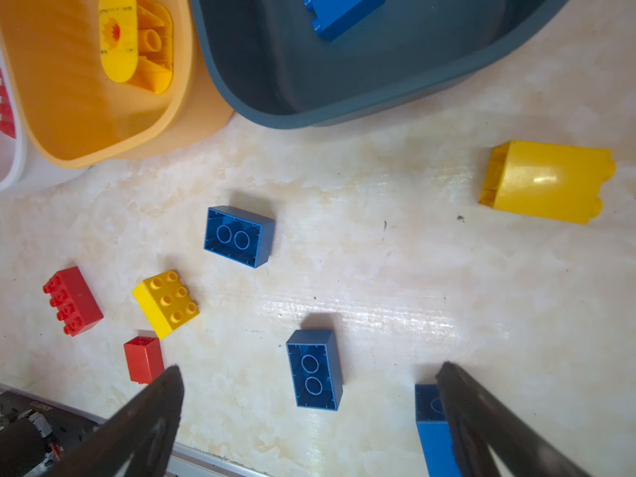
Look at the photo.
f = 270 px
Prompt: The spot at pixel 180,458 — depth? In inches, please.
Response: Around 11.6 inches

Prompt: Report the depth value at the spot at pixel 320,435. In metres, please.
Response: Around 0.231 metres

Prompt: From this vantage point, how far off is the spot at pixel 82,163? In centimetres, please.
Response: Around 17.3 centimetres

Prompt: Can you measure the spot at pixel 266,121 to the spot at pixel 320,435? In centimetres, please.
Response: Around 23.4 centimetres

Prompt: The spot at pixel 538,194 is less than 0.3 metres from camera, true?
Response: Yes

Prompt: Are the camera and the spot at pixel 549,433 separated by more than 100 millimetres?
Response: Yes

